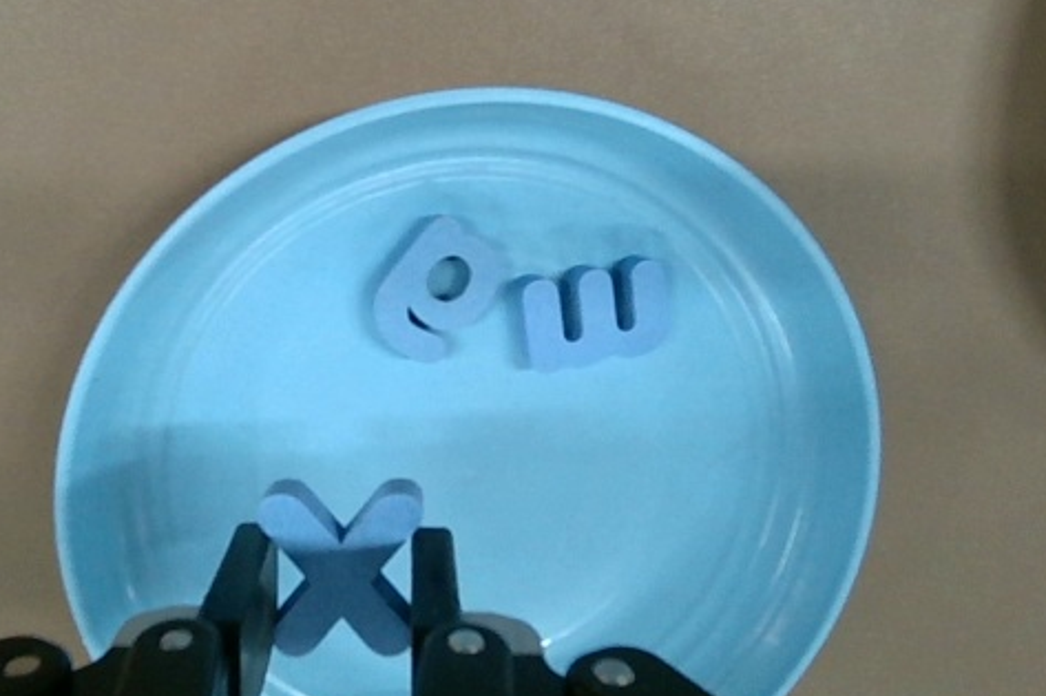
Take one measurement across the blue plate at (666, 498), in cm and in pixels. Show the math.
Real span ≈ 18.5 cm
Edge pixels: (89, 349), (877, 428)
Apparent span = √((877 - 89)² + (428 - 349)²) = 792 px
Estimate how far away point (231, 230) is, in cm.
19.0
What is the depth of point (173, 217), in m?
0.205
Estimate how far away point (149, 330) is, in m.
0.192
